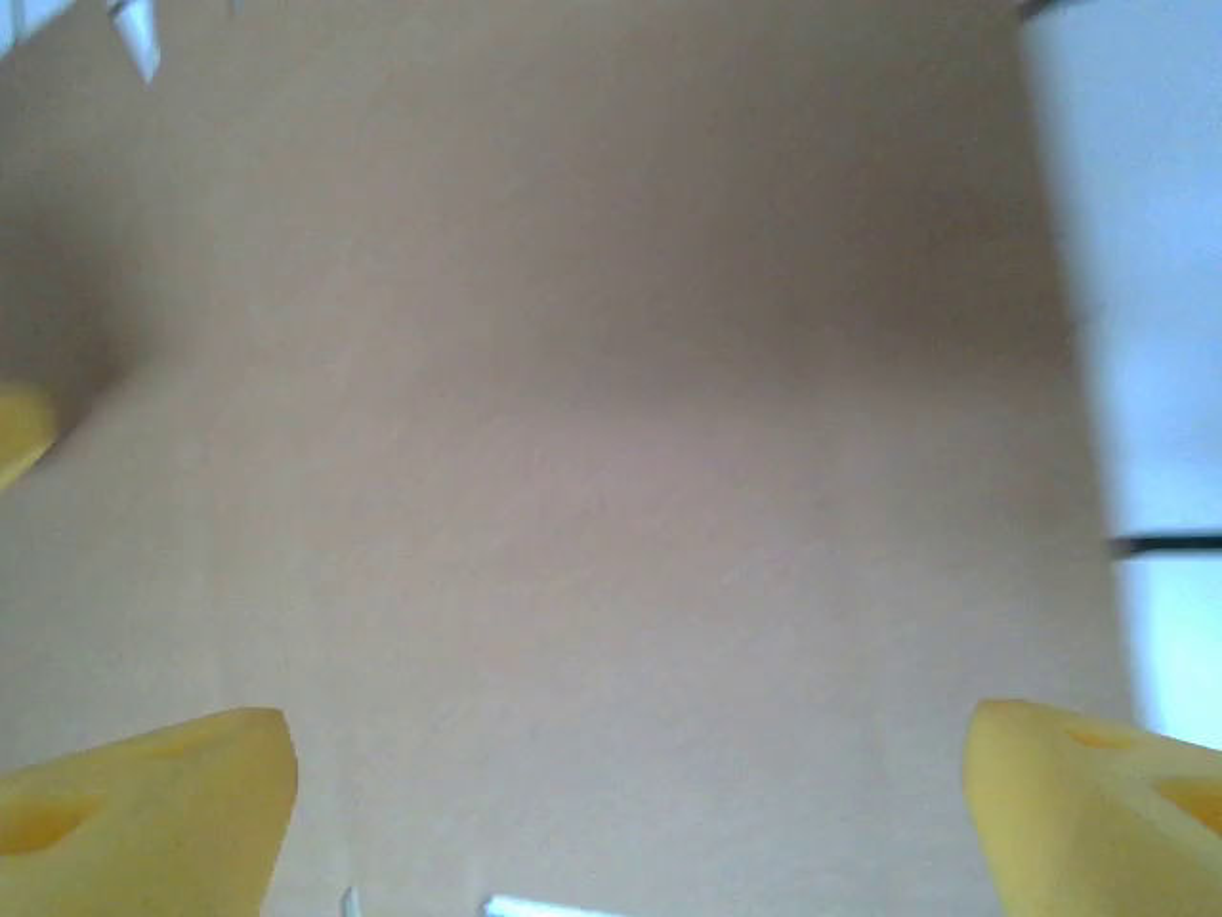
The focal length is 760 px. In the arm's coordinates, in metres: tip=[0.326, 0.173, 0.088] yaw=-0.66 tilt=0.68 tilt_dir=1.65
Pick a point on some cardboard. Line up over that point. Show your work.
Cardboard: pixel (573, 383)
Where the gripper would land: (798, 629)
Error right in the picture ≈ -0.054 m
Error up in the picture ≈ 0.057 m
Picture right, in the arm's axes = (cos(yaw), sin(yaw)) = (cos(-0.66), sin(-0.66)) = (0.790, -0.613)
Picture up, in the arm's axes = (-sin(yaw), cos(yaw)) = (0.613, 0.790)
Move = error right · picture right + error up · picture up = -0.054 · (0.790, -0.613) + 0.057 · (0.613, 0.790) = (-0.008, 0.078) m
New position = tip + move = (0.326, 0.173) + (-0.008, 0.078) = (0.318, 0.251) m
Distance to move = √((-0.008)² + 0.078²) = 0.078 m
Already lined up (within 0.02 m)? 0.078 ≥ 0.02, so no
